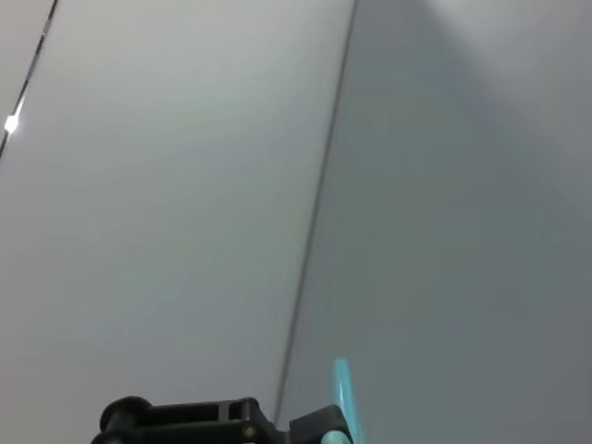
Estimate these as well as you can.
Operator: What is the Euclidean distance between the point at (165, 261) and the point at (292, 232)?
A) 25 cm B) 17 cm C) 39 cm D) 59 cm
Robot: B
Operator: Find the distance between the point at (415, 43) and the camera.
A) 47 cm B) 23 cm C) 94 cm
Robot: C
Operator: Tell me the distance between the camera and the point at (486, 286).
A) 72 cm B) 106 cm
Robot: A
